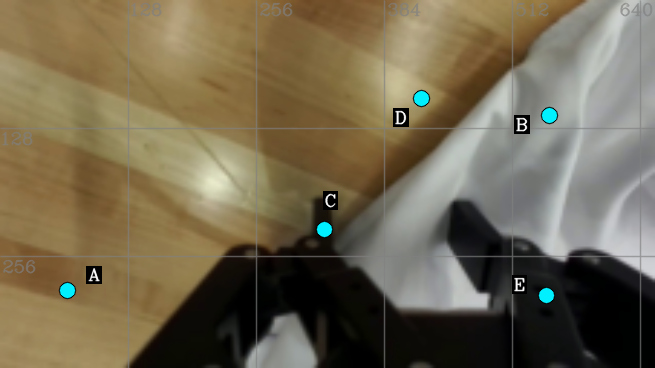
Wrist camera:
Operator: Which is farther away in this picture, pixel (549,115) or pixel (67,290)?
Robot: pixel (67,290)
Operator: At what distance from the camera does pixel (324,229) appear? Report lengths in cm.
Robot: approximately 13.9cm
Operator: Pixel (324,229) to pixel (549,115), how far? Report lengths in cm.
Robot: approximately 9.7cm
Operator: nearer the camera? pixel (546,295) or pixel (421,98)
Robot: pixel (546,295)
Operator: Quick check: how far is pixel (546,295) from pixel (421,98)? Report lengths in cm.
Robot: approximately 8.7cm
